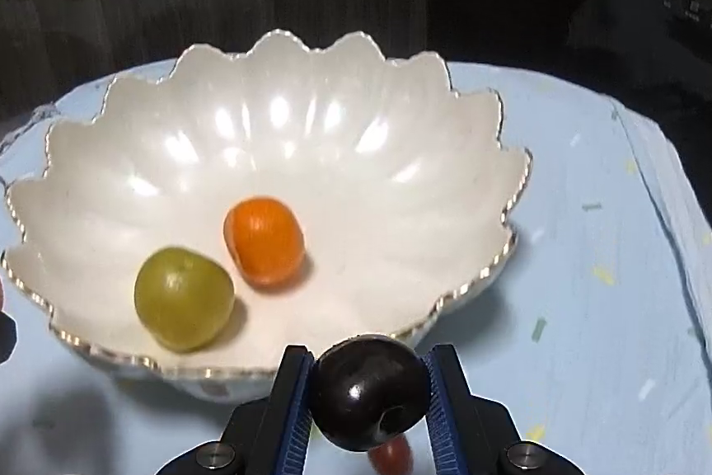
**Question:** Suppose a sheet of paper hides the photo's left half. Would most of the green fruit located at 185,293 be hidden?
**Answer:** Yes

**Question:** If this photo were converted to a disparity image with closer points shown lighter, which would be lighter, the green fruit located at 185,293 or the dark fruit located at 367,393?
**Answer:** The dark fruit

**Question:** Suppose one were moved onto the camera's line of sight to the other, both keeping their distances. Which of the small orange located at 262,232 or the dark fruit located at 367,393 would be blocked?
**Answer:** The small orange

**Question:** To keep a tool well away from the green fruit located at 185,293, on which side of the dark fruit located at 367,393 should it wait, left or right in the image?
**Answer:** Right

